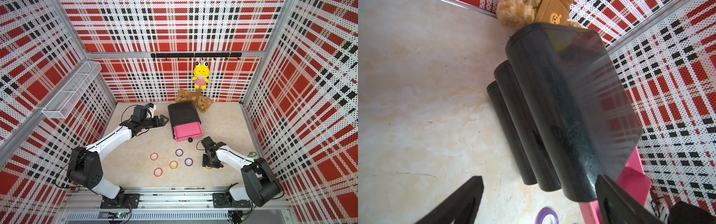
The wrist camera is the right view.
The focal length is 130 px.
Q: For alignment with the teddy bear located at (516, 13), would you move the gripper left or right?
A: Should be left.
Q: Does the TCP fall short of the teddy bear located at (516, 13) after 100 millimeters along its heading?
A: yes
